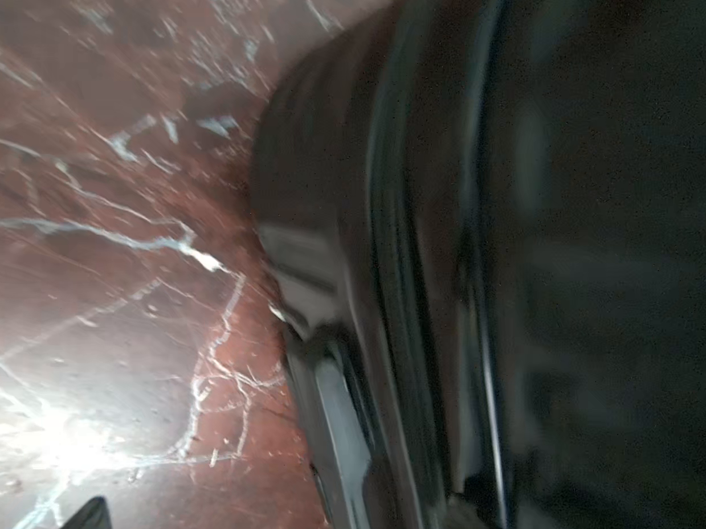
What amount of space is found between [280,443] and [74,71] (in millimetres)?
195

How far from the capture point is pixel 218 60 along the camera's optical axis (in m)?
0.17

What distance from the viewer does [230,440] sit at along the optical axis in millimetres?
192

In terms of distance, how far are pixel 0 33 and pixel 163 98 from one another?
5.7 centimetres

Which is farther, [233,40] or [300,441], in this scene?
[300,441]

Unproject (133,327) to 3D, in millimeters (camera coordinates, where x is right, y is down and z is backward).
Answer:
(-98, 26, -154)

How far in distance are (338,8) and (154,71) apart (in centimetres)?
9.8

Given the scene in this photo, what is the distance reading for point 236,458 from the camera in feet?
0.64

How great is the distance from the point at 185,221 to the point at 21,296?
0.07 m

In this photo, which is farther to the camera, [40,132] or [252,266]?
[252,266]

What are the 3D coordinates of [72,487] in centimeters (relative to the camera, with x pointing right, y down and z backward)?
(-12.5, 9.4, -14.5)

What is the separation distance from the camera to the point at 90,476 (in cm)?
14.9

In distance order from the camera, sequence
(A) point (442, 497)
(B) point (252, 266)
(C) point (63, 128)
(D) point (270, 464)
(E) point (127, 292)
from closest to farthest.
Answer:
1. (A) point (442, 497)
2. (C) point (63, 128)
3. (E) point (127, 292)
4. (B) point (252, 266)
5. (D) point (270, 464)

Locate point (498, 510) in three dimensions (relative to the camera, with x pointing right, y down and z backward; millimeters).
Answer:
(35, 58, -101)

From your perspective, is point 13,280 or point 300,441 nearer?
point 13,280

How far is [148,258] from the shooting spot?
6.13 inches

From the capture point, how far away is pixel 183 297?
6.59 inches

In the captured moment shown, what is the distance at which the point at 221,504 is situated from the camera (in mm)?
193

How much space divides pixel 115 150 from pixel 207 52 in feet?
0.19

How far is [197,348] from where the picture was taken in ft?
0.57

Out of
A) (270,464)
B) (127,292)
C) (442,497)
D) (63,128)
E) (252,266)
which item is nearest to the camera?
(442,497)

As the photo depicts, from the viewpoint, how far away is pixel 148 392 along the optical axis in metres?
0.16
